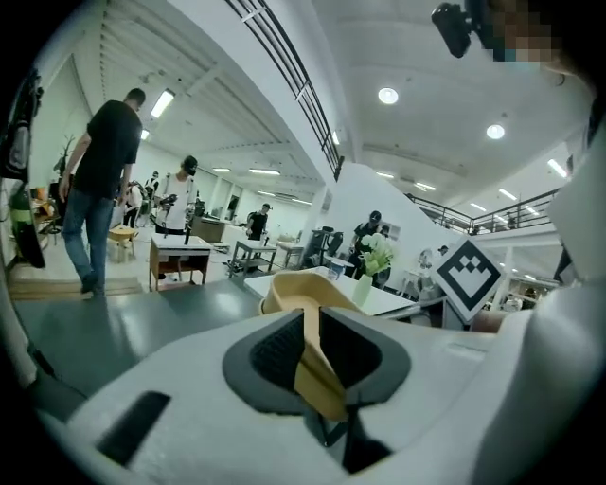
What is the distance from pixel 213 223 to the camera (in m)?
3.569

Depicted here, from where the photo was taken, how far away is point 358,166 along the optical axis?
4.565m

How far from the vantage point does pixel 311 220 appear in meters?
3.918

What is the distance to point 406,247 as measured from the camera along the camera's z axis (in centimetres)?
384.5

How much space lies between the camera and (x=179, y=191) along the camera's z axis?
126.6 cm

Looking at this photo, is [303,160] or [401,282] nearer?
[303,160]

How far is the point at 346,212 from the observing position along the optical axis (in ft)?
14.615

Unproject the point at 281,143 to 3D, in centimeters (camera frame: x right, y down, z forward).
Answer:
(-55.9, -205.1, 272.4)

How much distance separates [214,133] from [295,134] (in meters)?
2.349

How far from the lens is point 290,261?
3.904 metres

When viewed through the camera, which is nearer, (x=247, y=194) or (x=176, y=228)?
(x=176, y=228)

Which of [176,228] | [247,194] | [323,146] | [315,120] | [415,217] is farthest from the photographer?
[247,194]

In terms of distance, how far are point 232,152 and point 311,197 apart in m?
3.546

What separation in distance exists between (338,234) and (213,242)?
345.3 cm

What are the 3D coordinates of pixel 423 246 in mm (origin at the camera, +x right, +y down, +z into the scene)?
(3588, 249, 3724)

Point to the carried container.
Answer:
(300,290)

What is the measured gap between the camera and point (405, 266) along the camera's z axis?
3.788 metres

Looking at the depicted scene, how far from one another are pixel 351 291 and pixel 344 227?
3.903m
